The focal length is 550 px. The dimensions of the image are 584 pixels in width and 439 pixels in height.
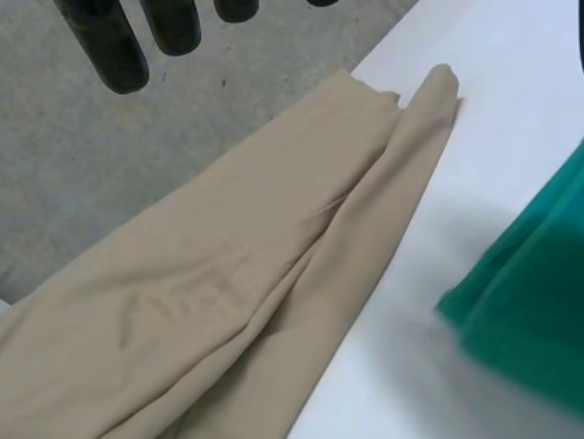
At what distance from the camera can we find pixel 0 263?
0.661m

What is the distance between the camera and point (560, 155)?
0.247 m

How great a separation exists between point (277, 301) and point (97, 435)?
11.2 centimetres

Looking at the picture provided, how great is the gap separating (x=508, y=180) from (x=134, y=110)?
18.68 inches

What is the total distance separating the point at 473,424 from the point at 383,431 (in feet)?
0.143

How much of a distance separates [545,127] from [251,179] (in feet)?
0.684

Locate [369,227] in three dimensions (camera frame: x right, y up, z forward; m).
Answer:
(0.045, -0.004, 0.319)

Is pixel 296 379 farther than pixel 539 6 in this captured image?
No

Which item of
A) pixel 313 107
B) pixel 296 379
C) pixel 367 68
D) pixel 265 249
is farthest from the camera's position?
pixel 367 68

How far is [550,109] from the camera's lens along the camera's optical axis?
0.277 metres

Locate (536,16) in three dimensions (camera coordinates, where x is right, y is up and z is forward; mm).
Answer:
(165, 138, 358)

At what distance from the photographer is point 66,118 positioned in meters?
0.624

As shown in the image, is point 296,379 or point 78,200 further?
point 78,200

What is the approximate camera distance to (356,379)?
10.18 inches

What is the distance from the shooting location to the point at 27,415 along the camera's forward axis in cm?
31.4

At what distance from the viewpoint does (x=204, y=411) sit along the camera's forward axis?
0.287m

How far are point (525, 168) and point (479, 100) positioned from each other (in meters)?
0.095

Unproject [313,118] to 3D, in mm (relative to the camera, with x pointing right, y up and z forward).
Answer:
(17, 77, 421)

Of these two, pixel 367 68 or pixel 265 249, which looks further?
pixel 367 68

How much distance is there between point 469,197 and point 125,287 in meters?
0.235

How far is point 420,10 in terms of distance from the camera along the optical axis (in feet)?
1.986

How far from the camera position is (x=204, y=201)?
0.413 meters

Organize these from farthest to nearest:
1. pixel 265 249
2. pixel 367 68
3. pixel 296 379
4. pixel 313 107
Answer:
pixel 367 68 → pixel 313 107 → pixel 265 249 → pixel 296 379
